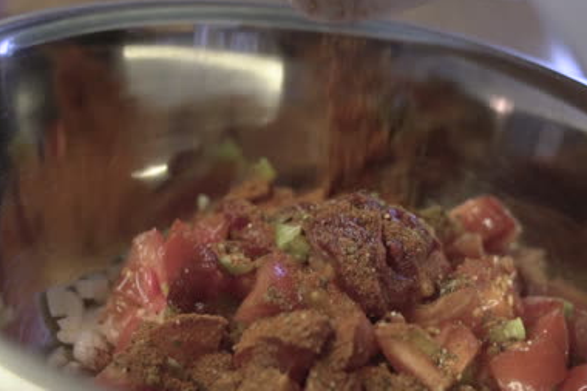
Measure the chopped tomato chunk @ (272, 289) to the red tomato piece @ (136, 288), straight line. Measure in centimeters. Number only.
5.0

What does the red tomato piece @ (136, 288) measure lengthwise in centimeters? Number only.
3.7

